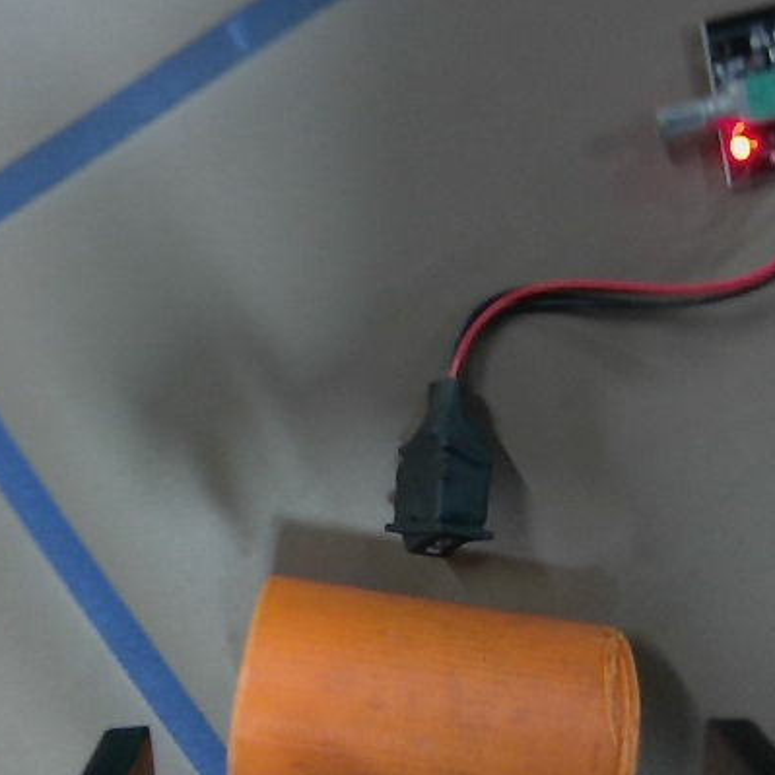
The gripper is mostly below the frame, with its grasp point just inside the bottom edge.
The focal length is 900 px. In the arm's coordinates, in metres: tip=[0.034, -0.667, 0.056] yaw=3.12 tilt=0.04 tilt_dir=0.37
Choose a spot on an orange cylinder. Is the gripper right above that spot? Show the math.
Orange cylinder: at (434, 706)
Going straight down, the gripper lands at: (417, 687)
Error right in the picture ≈ 0.004 m
Error up in the picture ≈ -0.004 m
Picture right, in the arm's axes = (cos(yaw), sin(yaw)) = (cos(3.12), sin(3.12)) = (-1.000, 0.022)
Picture up, in the arm's axes = (-sin(yaw), cos(yaw)) = (-0.022, -1.000)
Move = error right × picture right + error up × picture up = 0.004 × (-1.000, 0.022) + (-0.004) × (-0.022, -1.000) = (-0.004, 0.004) m
Goal = tip + move = (0.034, -0.667) + (-0.004, 0.004) = (0.030, -0.663) m
Length of the move = √((-0.004)² + 0.004²) = 0.006 m
Lined up (within 0.02 m)? 0.006 < 0.02, so yes
